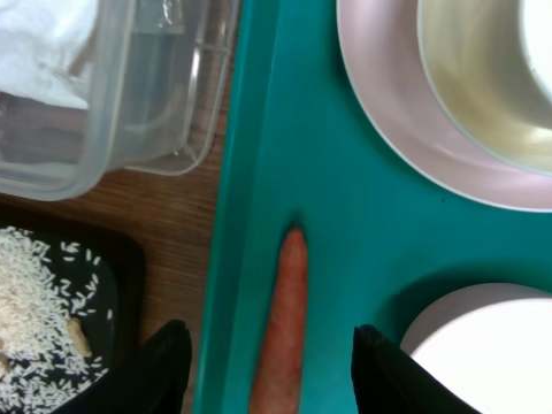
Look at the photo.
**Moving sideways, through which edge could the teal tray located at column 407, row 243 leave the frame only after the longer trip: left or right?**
Left.

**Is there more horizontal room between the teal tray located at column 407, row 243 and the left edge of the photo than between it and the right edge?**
Yes.

